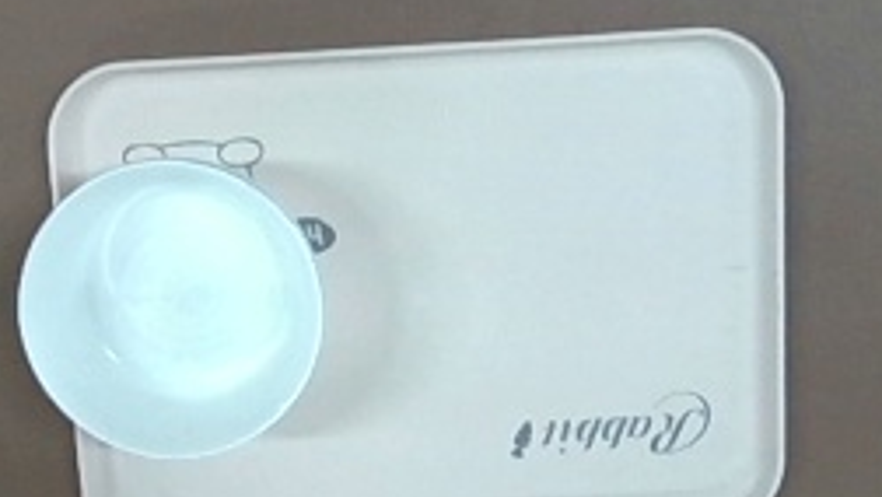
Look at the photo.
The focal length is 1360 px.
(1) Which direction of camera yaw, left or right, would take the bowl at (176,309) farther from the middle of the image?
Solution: Right.
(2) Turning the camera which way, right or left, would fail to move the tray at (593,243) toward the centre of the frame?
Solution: Left.
